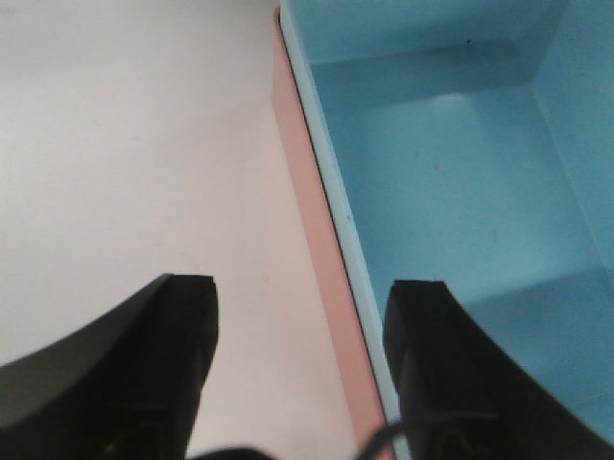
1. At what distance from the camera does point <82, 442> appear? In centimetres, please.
6.2 cm
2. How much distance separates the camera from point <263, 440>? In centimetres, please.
31.5 cm
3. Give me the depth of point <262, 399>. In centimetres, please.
32.1 cm
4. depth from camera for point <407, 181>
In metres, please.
0.362 m
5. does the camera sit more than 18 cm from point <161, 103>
yes
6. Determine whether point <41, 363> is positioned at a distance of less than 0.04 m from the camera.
no
